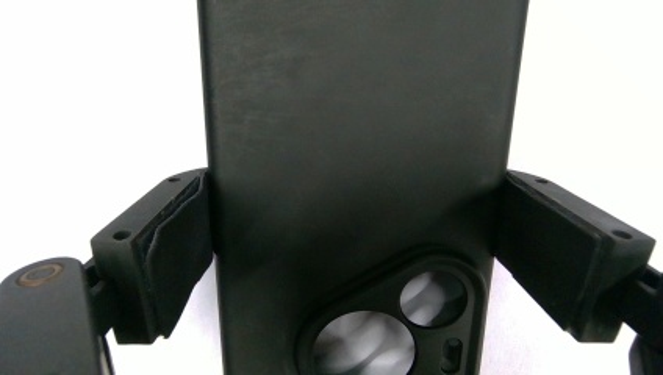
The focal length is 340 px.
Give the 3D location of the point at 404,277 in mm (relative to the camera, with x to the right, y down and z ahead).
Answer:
(18, 22, 82)

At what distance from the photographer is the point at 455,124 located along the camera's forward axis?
0.253 feet

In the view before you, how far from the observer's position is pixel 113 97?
93 millimetres

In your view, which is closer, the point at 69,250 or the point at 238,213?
the point at 238,213

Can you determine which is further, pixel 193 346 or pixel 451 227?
pixel 193 346

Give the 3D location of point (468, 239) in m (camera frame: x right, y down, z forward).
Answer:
(0.034, 0.013, 0.085)

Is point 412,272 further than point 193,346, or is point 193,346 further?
point 193,346

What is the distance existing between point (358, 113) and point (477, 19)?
0.03 m

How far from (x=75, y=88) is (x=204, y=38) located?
0.155ft

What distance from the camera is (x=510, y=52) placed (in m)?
0.07

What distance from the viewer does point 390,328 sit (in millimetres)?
92

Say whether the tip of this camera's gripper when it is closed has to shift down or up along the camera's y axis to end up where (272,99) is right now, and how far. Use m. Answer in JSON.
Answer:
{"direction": "up", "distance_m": 0.021}

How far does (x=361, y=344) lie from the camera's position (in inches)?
3.67

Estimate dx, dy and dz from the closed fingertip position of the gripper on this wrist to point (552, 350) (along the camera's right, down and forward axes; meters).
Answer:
(0.063, 0.052, 0.000)

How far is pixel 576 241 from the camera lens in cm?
6.3

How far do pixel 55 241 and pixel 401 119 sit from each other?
0.351 ft

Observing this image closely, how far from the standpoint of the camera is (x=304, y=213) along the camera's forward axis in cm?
8.0

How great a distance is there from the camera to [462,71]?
0.07 m

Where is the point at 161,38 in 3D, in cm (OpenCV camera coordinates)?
(-4.5, -3.9, 8.8)

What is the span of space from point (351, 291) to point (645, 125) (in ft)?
0.31

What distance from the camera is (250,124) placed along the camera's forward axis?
0.247 feet

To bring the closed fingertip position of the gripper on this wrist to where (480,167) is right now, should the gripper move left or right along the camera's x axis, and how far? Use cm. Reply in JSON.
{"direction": "right", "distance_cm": 2.5}

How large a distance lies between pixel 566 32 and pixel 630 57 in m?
0.02

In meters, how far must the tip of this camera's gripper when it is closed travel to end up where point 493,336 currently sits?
0.07
